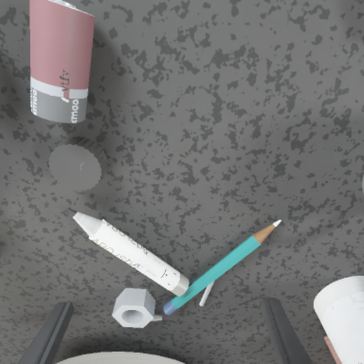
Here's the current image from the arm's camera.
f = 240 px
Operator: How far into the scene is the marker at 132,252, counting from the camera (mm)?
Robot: ~176 millimetres
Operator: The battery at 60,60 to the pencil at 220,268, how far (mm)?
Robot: ~174 millimetres
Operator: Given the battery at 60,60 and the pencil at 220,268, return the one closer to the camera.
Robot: The battery
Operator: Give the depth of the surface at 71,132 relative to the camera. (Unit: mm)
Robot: ~147 millimetres
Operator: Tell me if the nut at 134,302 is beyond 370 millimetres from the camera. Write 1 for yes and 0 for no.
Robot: 0
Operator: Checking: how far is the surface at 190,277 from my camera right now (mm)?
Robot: ~210 millimetres
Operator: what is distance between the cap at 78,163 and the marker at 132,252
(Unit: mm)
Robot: ~77 millimetres
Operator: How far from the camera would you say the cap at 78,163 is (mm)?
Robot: ~142 millimetres
